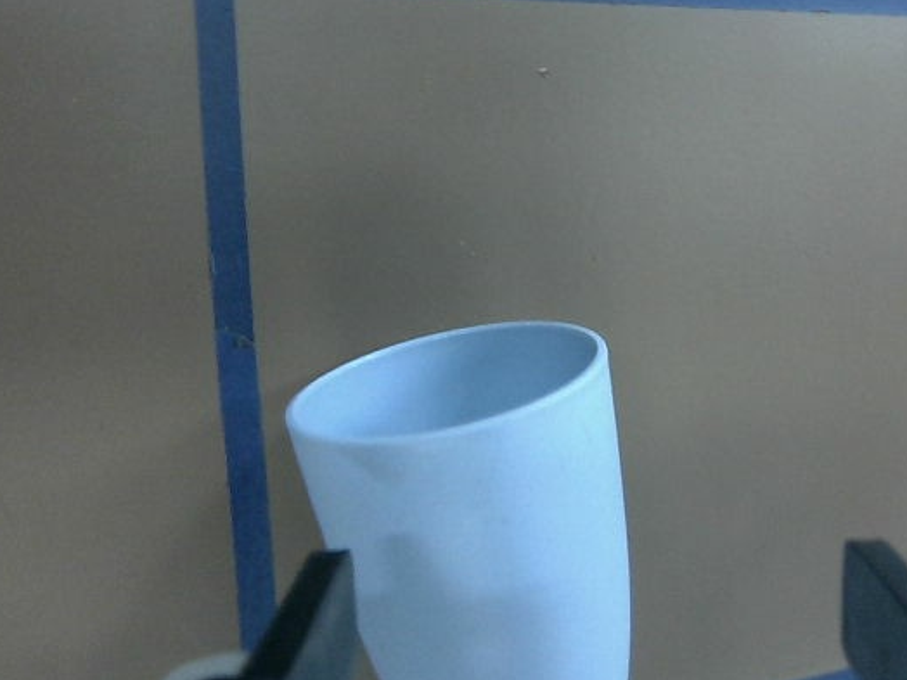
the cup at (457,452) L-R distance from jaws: 2.7 centimeters to the left
